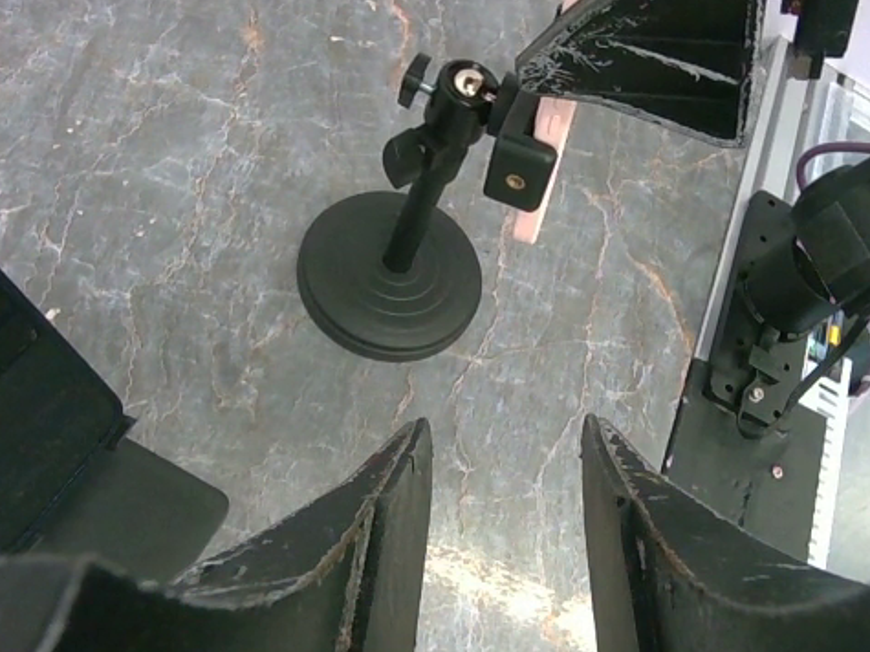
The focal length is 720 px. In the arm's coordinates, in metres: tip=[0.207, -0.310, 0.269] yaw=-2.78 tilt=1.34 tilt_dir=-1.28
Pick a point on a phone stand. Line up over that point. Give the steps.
Phone stand: pixel (391, 295)
Going straight down, the gripper lands at: (361, 588)
Gap right in the image ~ 0.000 m
Gap up in the image ~ 0.160 m
Image right, in the arm's axes = (cos(yaw), sin(yaw)) = (cos(-2.78), sin(-2.78)) = (-0.935, -0.354)
Image up, in the arm's axes = (-sin(yaw), cos(yaw)) = (0.354, -0.935)
Move = gap right * image right + gap up * image up = 0.000 * (-0.935, -0.354) + 0.160 * (0.354, -0.935) = (0.057, -0.150) m
Target = tip + move = (0.207, -0.310) + (0.057, -0.150) = (0.264, -0.460) m
Distance to move = sqrt(0.057**2 + (-0.150)**2) = 0.160 m
Lined up already (within 0.02 m)? 0.160 >= 0.02, so no
